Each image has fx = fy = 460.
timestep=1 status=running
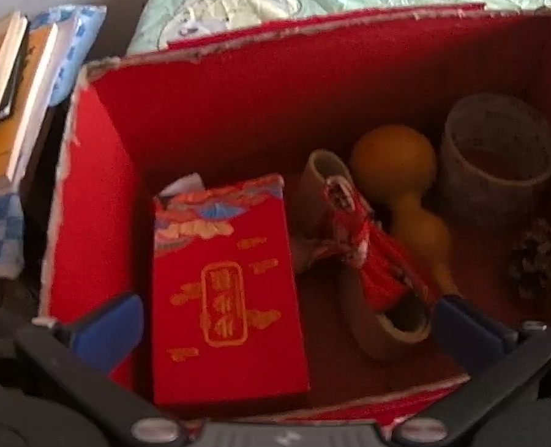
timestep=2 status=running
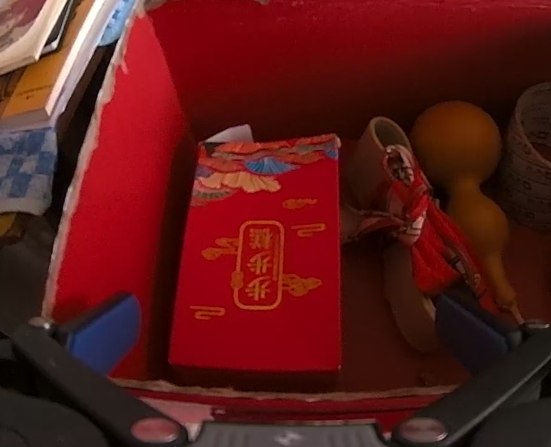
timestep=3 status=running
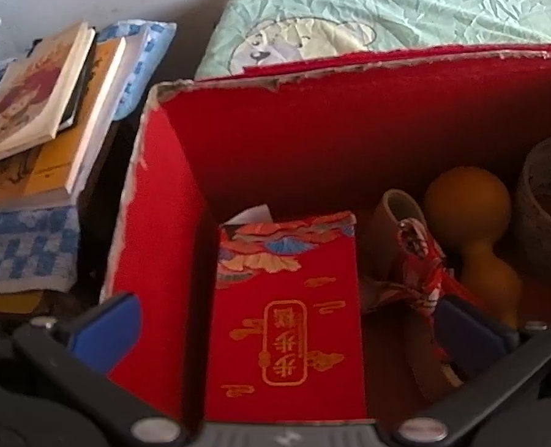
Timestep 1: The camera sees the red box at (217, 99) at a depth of 0.258 m.
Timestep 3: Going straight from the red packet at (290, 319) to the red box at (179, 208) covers 0.088 m.
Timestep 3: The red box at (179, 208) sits 0.257 m from the camera.
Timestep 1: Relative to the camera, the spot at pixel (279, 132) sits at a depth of 0.288 m.
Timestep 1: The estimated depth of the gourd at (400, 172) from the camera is 0.268 m.
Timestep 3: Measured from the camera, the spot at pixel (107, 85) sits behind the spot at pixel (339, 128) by 0.218 m.
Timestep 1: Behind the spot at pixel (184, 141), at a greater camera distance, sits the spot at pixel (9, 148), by 0.090 m.
